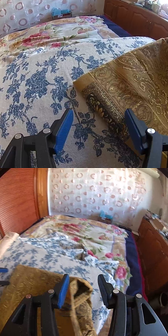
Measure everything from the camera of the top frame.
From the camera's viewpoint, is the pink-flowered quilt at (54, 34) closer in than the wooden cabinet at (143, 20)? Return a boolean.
True

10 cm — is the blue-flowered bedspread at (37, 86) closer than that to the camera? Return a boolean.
False

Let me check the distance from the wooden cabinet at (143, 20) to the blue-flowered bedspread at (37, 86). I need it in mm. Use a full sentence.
The segment joining the wooden cabinet at (143, 20) and the blue-flowered bedspread at (37, 86) has a length of 1524 mm.

